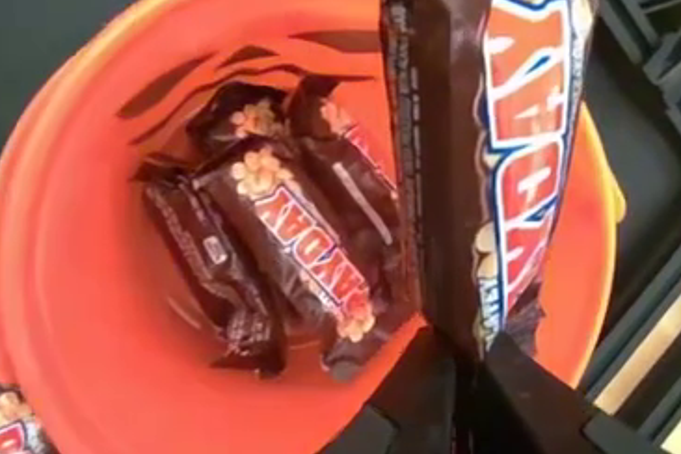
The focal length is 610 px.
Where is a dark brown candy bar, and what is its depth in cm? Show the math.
Location: (231, 294)
Edge pixels: (169, 160), (261, 374)
Apparent span = sqrt((261 - 169)^2 + (374 - 160)^2) = 233 px
Actual span ≈ 8.3 cm
Distance = focal length * actual span / apparent span = 610 * 8.3 / 233 = 21.7 cm
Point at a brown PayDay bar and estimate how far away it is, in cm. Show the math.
Location: (319, 263)
Edge pixels: (233, 149), (377, 350)
Apparent span = sqrt((377 - 233)^2 + (350 - 149)^2) = 247 px
Actual span ≈ 8.5 cm
Distance = focal length * actual span / apparent span = 610 * 8.5 / 247 = 21.0 cm
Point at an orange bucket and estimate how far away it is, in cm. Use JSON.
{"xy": [153, 417], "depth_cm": 16.2}
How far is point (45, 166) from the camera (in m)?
0.118
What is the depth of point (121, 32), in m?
0.117
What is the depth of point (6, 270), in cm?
11.8
